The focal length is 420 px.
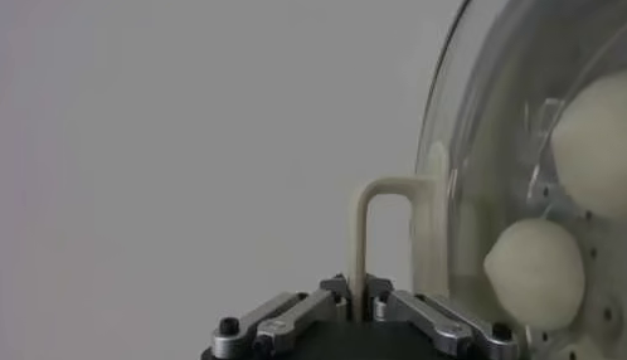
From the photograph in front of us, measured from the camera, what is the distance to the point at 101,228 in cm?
46.0

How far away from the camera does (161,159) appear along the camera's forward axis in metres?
0.464

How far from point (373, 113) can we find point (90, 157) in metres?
0.317

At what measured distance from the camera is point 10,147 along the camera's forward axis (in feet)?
1.503

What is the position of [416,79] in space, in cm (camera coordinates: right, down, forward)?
(12.4, -12.0, 48.9)

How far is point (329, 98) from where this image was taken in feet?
1.577

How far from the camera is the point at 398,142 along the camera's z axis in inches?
18.96

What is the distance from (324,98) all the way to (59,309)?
14.47 inches

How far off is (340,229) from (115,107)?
0.281m

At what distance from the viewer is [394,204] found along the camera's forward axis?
18.82 inches

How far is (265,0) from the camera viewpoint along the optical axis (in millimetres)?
488

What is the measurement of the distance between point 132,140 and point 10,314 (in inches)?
8.79

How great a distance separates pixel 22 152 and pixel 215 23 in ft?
0.823

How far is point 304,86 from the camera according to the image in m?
0.480

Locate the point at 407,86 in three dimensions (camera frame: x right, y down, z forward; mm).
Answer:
(113, -112, 488)

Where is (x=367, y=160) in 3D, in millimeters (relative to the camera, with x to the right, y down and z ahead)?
(63, -23, 478)

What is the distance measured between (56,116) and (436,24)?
44.4 centimetres

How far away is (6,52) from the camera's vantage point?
46.5cm
